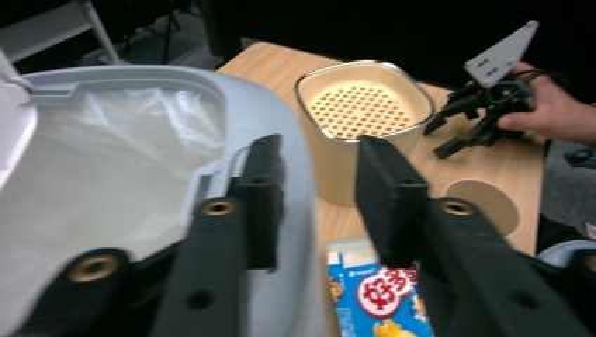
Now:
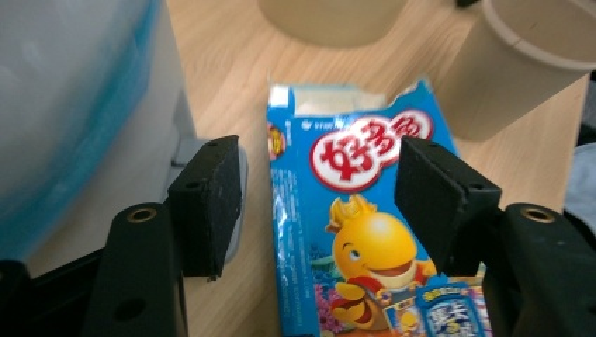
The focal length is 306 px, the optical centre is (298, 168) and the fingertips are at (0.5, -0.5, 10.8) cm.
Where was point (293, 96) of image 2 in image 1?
[341, 256]
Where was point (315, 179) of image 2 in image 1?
[362, 310]
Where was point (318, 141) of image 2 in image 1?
[360, 283]
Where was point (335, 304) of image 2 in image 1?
out of view
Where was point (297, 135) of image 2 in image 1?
[347, 281]
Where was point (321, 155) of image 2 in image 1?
[363, 293]
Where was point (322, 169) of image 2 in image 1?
[365, 303]
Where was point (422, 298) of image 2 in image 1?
out of view
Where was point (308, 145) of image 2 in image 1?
[355, 287]
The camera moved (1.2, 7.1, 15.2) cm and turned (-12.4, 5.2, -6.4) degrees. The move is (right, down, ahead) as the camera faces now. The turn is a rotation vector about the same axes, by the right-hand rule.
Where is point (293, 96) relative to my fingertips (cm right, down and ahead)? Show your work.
Match in image 1: (341, 256)
Lens distortion: small
Corrected for the turn = (341, 256) rotated by (12.4, -5.2, 6.4) degrees = (306, 190)
Shift in y = 190 - 96 = 94 px
Pixels from centre = 190 - 168 = 22 px
Depth = (focal length × move down - pixels from centre × move ahead) / shift = (306 × 7.1 - 22 × 15.2) / 94 = (2172.6 - 334.4) / 94 = 1838.2 / 94 = 19.6 cm
Right of the camera = (x - centre x) × depth / focal length = (293 - 298) × 19.6 / 306 = -0.3 cm
Down from the camera = (y - centre y) × depth / focal length = (96 - 168) × 19.6 / 306 = -4.6 cm
Offset = (right, down, depth) - fingertips = (-0.3, -4.6, 19.6) - (0.5, -0.5, 10.8) = (-0.8, -4.1, 8.8) cm
Between the fingers? no
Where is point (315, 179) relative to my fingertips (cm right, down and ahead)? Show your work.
Match in image 1: (362, 310)
Lens distortion: small
Corrected for the turn = (362, 310) rotated by (12.4, -5.2, 6.4) degrees = (319, 239)
Shift in y = 239 - 179 = 60 px
Pixels from centre = 239 - 168 = 71 px
Depth = (focal length × move down - pixels from centre × move ahead) / shift = (306 × 7.1 - 71 × 15.2) / 60 = (2172.6 - 1079.2) / 60 = 1093.4 / 60 = 18.2 cm
Right of the camera = (x - centre x) × depth / focal length = (315 - 298) × 18.2 / 306 = 1.0 cm
Down from the camera = (y - centre y) × depth / focal length = (179 - 168) × 18.2 / 306 = 0.7 cm
Offset = (right, down, depth) - fingertips = (1.0, 0.7, 18.2) - (0.5, -0.5, 10.8) = (0.5, 1.2, 7.4) cm
Between the fingers? no
